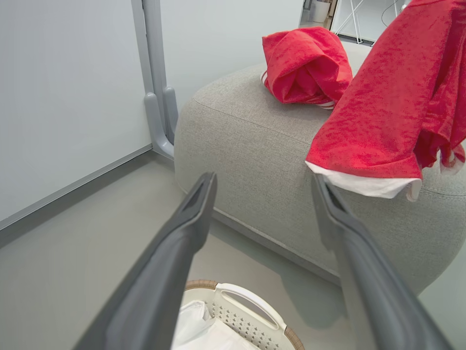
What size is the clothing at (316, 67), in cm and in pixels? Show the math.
Real span ≈ 12.6 cm
Edge pixels: (267, 66), (350, 69)
Span in the image = √((350 - 267)² + (69 - 66)²) = 83 px
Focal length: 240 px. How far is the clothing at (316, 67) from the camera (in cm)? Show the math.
Distance = focal length × real span / span in the image = 240 × 12.6 / 83 = 36.4 cm
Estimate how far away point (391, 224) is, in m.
0.329
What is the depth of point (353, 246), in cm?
7.6
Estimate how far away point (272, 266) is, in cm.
51.4
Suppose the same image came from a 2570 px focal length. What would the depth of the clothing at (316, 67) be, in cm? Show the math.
Distance = focal length × real span / span in the image = 2570 × 12.6 / 83 = 390.1 cm
